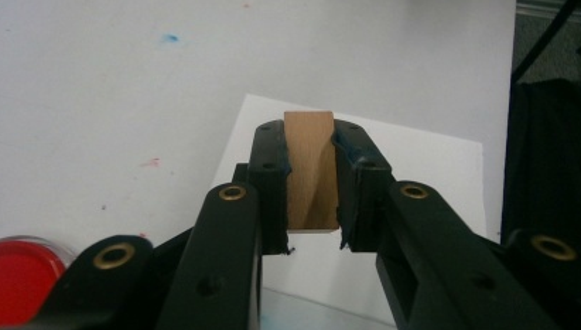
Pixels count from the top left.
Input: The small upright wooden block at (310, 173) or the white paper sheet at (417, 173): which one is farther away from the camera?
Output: white paper sheet
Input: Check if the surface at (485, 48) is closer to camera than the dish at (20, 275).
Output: no
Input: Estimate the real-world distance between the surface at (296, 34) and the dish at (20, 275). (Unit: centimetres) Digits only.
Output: 20.8
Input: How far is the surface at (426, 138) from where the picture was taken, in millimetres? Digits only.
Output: 176
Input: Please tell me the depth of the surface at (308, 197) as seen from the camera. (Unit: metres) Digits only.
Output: 0.101
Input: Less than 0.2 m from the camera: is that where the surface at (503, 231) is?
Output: yes
